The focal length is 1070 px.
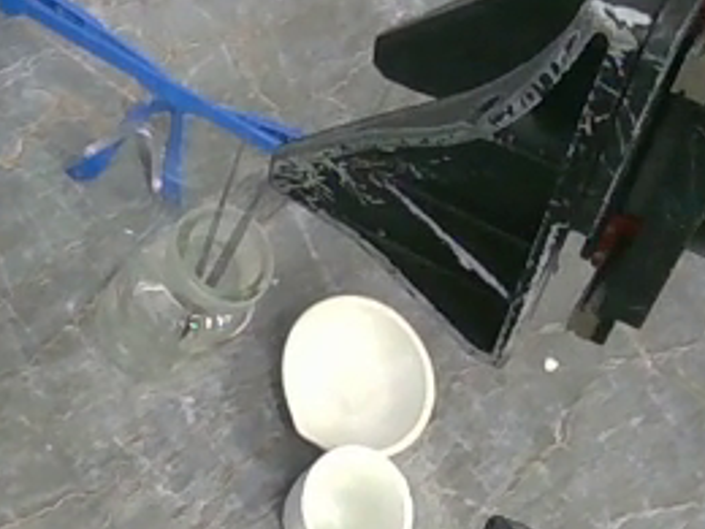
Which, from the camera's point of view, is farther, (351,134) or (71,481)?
(71,481)

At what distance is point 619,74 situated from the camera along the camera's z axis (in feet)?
0.630

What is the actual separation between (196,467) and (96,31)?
170mm

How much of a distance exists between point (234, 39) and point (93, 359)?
159mm

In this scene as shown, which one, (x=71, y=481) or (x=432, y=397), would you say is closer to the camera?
(x=71, y=481)

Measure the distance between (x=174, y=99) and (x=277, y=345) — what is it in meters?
0.106

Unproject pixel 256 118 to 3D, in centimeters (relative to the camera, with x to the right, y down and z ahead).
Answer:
(-3.9, -5.7, 43.0)

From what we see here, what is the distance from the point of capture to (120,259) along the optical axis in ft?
1.341

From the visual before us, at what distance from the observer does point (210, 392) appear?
0.406 metres

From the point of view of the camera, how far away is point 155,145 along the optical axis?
17.05 inches

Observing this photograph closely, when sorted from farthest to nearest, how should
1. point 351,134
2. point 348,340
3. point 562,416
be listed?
1. point 562,416
2. point 348,340
3. point 351,134

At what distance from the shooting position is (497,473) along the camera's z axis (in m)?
0.454

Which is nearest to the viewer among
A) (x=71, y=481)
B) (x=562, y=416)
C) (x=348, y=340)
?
(x=71, y=481)

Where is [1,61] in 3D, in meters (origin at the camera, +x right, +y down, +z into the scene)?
(-0.137, -0.079, 0.414)

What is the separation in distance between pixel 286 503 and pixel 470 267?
16.5 centimetres

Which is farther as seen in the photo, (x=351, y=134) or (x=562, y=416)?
(x=562, y=416)

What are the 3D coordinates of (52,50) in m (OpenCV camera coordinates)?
(-0.119, -0.084, 0.426)

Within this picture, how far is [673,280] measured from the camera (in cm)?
53.9

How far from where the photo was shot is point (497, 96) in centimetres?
22.0

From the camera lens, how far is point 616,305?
0.243 meters

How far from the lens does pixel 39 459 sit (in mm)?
366

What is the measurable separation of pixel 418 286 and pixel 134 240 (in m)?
0.174

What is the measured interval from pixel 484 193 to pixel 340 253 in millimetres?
215
